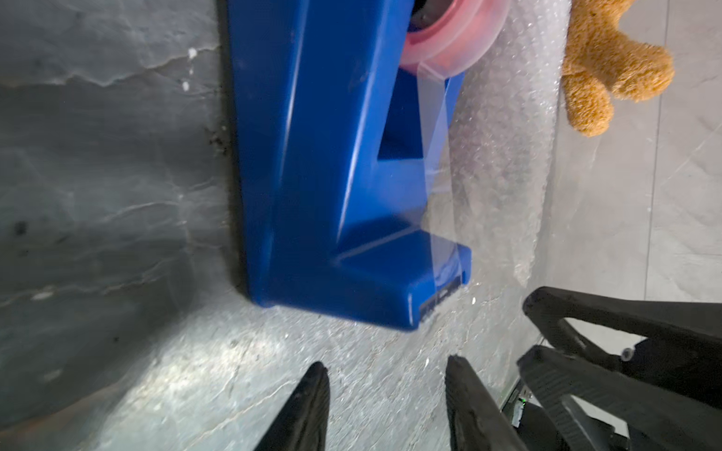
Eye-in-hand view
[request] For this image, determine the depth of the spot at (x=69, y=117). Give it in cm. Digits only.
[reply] 8.1
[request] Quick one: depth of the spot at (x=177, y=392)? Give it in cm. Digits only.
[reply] 10.6
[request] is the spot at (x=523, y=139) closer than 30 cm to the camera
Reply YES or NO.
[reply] YES
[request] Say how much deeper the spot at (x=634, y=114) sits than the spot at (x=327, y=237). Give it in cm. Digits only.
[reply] 51.4
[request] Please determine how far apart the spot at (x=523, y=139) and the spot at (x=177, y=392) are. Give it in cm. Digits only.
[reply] 19.8
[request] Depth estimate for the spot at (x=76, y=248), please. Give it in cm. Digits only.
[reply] 8.5
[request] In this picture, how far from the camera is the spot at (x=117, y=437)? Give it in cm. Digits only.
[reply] 9.6
